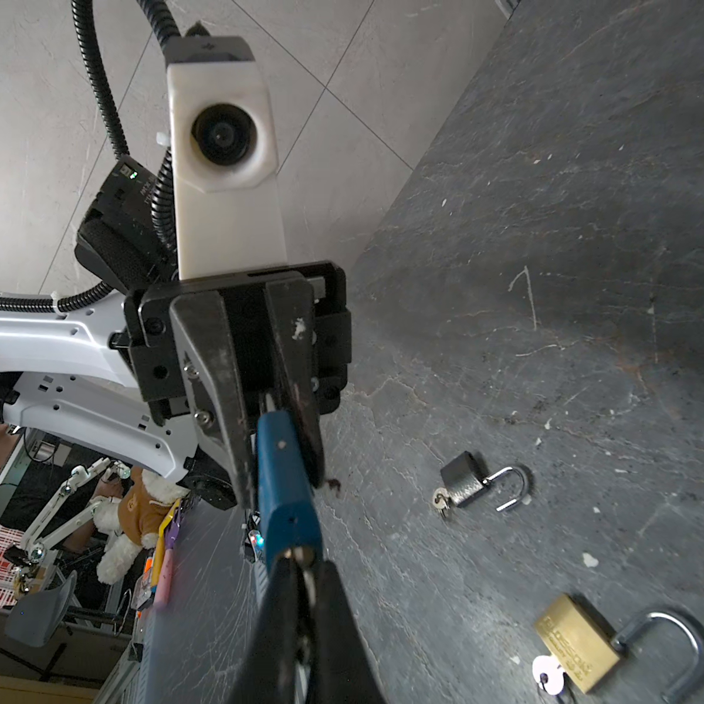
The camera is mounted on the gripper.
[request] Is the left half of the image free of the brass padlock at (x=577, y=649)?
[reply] yes
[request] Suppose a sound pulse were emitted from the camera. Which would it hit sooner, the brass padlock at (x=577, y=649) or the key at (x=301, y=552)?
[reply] the key
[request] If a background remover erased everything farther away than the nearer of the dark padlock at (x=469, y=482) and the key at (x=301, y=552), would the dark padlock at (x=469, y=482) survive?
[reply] no
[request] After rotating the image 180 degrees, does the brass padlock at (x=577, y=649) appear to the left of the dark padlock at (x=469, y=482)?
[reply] yes
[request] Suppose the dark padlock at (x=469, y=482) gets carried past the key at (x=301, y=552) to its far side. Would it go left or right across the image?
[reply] left
